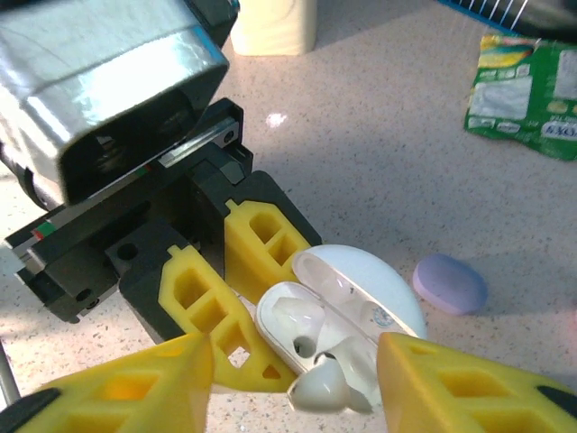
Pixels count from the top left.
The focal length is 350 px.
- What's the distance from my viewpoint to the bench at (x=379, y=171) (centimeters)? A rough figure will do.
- Approximately 38 centimeters.
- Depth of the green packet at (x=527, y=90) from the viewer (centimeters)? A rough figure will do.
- Approximately 40 centimeters.
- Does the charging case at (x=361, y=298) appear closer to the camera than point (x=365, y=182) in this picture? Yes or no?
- Yes.
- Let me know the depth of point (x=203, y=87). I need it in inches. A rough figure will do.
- Approximately 3 inches.
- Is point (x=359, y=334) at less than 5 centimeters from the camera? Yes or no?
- No.
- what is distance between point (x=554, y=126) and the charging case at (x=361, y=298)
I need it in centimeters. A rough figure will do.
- Approximately 40 centimeters.
